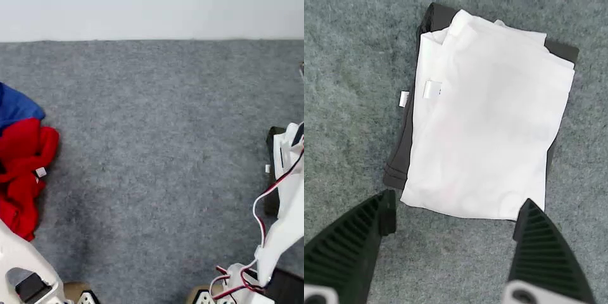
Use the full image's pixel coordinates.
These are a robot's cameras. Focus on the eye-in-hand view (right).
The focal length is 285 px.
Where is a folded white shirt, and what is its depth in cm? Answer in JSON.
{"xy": [489, 133], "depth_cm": 23.9}
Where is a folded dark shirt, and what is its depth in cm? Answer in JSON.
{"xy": [408, 145], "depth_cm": 25.5}
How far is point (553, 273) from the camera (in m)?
0.083
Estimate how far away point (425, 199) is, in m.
0.250
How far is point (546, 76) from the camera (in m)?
0.248
